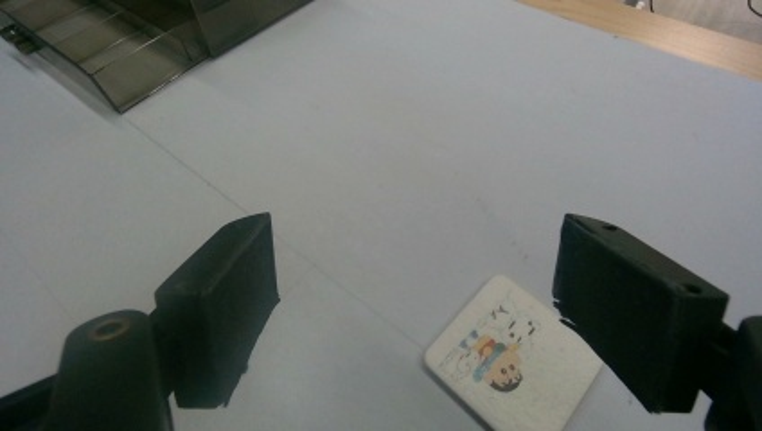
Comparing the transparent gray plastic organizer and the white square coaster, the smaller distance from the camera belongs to the white square coaster.
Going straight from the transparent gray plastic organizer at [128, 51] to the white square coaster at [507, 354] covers 34.4 cm.
